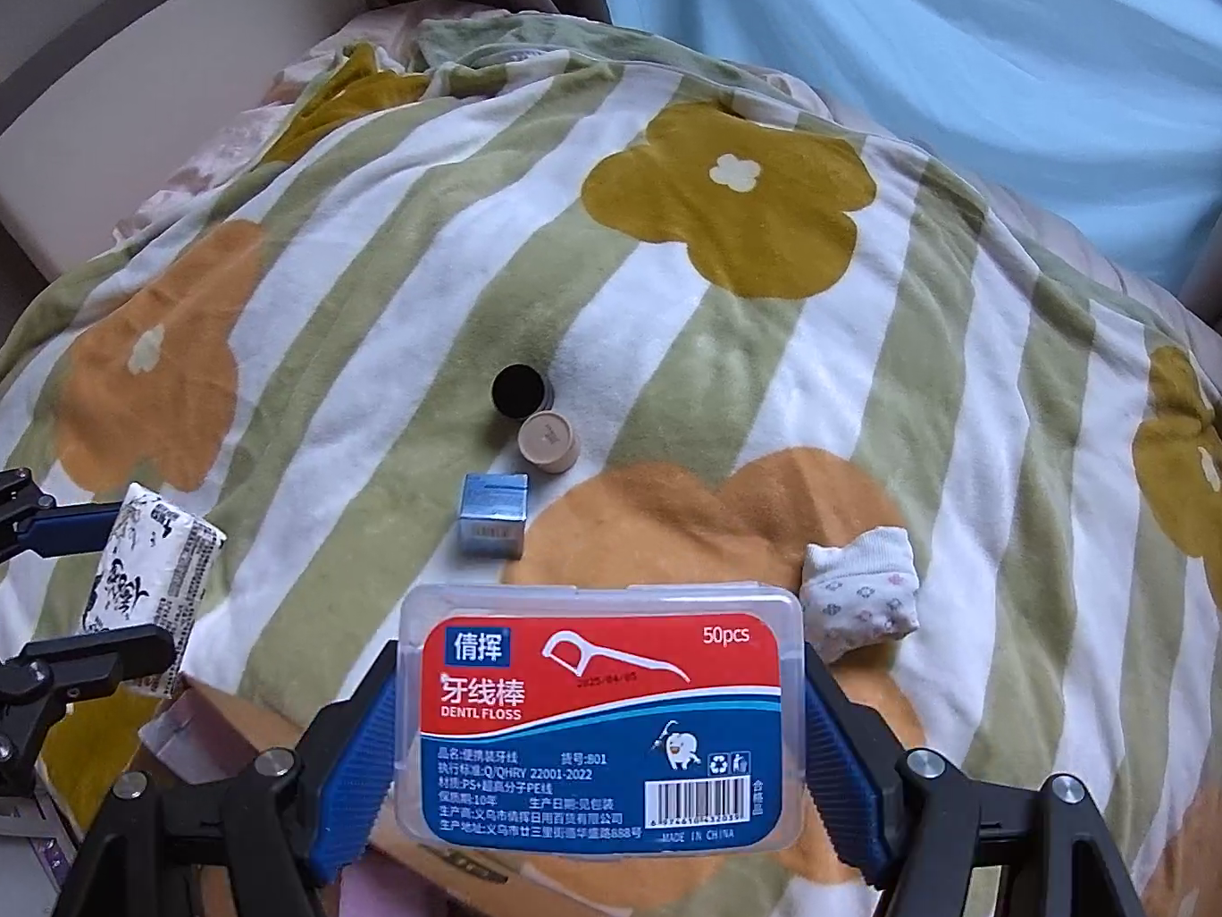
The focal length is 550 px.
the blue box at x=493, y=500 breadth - 3.8 cm.
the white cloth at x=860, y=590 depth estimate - 25.7 cm.
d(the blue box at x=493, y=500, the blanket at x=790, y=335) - 22.9 cm.
